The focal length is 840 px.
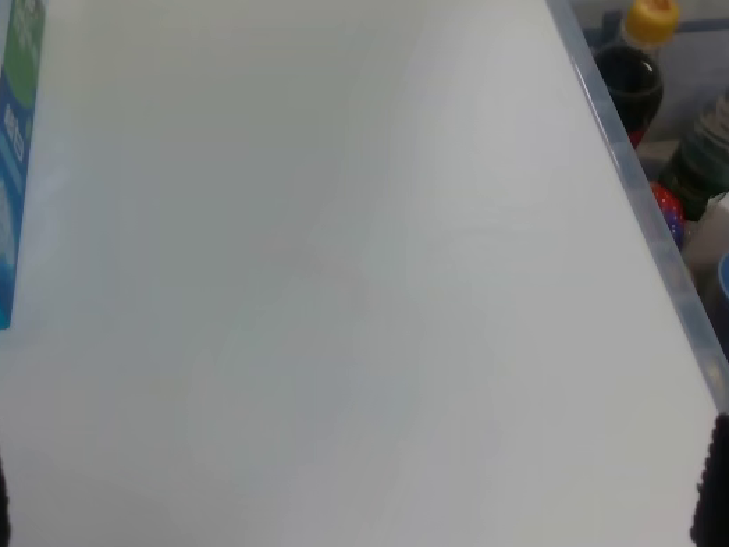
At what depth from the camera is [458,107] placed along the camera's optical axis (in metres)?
0.490

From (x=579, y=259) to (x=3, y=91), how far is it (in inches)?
11.77

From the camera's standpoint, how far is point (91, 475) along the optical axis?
35.9cm

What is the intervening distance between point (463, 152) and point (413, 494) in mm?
199

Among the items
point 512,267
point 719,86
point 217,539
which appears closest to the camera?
point 217,539

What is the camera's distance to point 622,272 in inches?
17.12

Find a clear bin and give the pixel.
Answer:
(617, 98)

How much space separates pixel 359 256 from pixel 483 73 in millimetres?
154

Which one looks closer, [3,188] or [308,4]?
[3,188]

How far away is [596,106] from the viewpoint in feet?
1.635

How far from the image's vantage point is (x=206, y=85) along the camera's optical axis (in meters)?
0.486

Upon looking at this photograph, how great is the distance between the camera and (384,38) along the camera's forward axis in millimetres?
518

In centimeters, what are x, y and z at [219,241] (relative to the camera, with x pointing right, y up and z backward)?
(-7.5, 1.6, -42.8)

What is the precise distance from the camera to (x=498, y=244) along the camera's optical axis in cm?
44.0

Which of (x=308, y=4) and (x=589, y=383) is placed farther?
(x=308, y=4)

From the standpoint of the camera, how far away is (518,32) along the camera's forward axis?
0.527 metres

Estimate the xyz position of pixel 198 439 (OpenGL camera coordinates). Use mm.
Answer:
(-74, -74, -371)

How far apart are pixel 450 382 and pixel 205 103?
215 millimetres
